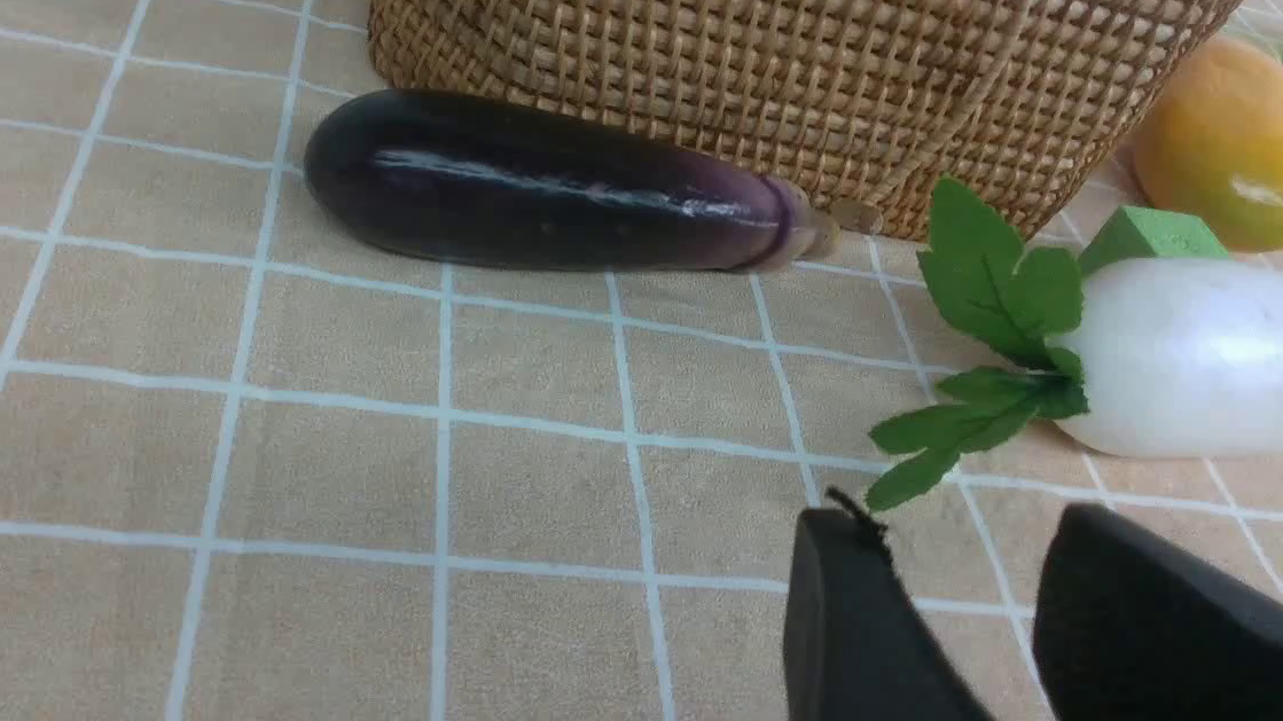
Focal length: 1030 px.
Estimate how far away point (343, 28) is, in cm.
34.2
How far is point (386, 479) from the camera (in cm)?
22.9
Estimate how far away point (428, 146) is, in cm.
26.0
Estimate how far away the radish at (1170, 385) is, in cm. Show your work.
Real span ≈ 5.5 cm
Edges: (1170, 258), (1170, 457)
Span in the image = 457 − 258 = 199 px
Depth = focal length × real span / span in the image = 1030 × 5.5 / 199 = 28.5 cm
